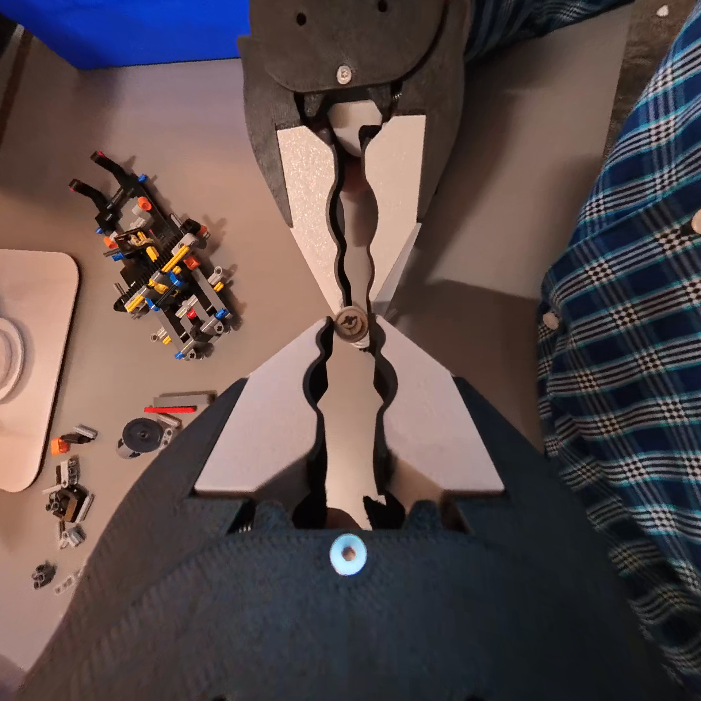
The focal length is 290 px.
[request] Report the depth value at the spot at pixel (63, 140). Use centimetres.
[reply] 30.6 centimetres
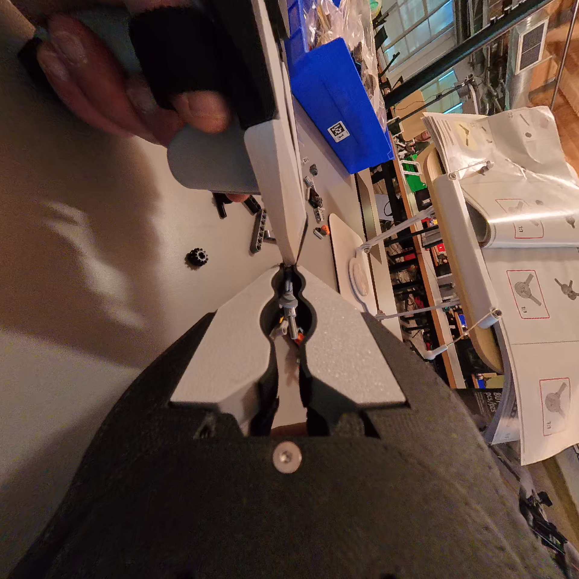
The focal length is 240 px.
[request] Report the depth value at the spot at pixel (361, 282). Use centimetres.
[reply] 43.3 centimetres
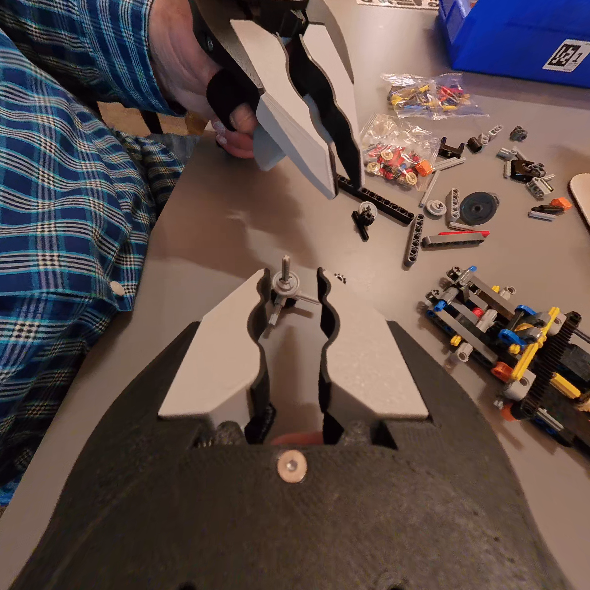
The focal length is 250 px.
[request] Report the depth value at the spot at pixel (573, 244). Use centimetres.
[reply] 23.0 centimetres
